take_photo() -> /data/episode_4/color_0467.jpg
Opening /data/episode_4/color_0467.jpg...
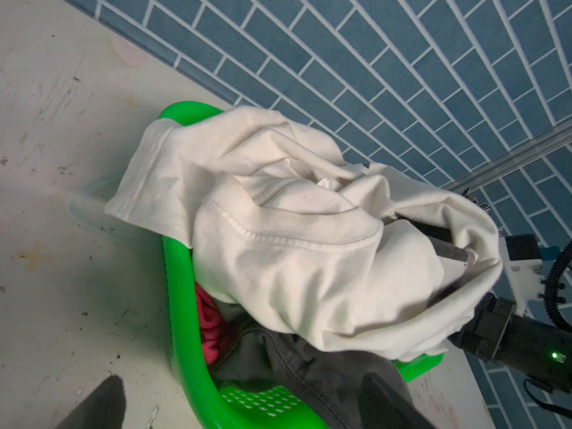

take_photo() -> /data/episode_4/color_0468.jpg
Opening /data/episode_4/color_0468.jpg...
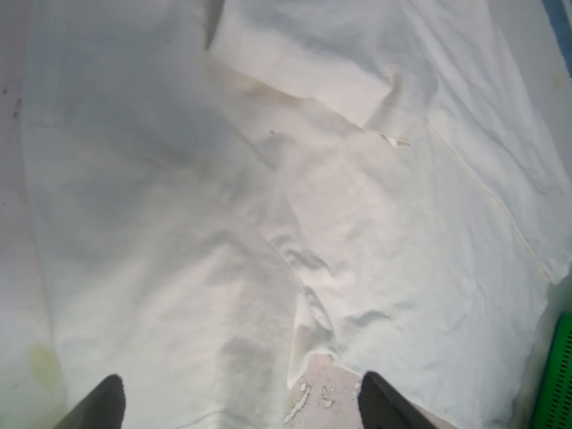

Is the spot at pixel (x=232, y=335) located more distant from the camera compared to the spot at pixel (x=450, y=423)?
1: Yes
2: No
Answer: 2
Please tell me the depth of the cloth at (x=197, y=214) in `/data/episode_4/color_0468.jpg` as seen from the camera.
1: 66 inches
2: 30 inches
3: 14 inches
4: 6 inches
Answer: 4
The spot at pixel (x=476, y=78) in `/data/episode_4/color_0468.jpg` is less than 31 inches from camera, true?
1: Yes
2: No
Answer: 1
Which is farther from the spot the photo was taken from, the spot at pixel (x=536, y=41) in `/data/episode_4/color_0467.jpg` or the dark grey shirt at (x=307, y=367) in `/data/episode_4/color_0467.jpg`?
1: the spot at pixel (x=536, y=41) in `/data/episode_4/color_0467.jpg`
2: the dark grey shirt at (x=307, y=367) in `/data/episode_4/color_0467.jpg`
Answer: 1
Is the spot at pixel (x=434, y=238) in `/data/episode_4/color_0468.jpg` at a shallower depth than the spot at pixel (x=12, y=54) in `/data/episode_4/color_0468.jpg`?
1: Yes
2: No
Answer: 2
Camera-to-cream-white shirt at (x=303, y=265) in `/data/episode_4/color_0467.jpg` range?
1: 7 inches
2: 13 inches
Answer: 1
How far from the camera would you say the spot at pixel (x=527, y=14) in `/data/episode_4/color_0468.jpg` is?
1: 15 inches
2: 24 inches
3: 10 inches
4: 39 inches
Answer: 1
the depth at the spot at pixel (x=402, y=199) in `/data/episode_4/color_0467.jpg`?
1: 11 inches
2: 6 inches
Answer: 1
